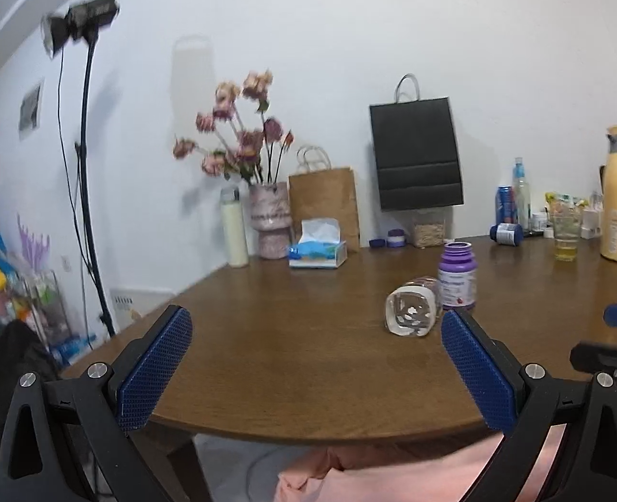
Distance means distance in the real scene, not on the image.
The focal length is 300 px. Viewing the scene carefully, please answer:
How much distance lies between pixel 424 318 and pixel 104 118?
1498mm

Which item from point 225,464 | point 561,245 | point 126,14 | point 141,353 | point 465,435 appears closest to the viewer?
point 141,353

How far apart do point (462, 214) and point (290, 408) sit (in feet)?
2.947

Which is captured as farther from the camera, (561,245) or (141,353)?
(561,245)

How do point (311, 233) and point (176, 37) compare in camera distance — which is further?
point (176, 37)

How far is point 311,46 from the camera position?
2.858 ft

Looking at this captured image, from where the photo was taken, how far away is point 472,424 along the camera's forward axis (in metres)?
0.198

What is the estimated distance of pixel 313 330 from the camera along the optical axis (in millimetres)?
432

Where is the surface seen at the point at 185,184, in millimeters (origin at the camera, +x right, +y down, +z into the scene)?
(-477, -248, 1057)

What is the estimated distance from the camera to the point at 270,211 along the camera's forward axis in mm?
895

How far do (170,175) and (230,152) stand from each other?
360 millimetres

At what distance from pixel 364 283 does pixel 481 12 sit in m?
1.133

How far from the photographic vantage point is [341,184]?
0.912m

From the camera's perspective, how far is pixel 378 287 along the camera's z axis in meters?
0.581

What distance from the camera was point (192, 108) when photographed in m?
0.989

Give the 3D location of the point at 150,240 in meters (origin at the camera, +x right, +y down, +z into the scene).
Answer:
(-0.675, -0.030, 1.137)

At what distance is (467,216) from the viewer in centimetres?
91.8

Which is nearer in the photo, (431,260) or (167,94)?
(431,260)

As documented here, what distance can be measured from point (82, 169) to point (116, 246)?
527 millimetres

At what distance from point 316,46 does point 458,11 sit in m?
0.593

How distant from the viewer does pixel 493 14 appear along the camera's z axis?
709mm

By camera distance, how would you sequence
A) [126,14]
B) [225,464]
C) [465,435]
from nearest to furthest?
[465,435], [225,464], [126,14]

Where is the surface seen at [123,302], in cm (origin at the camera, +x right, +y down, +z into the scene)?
(-90.9, 27.3, 123.7)
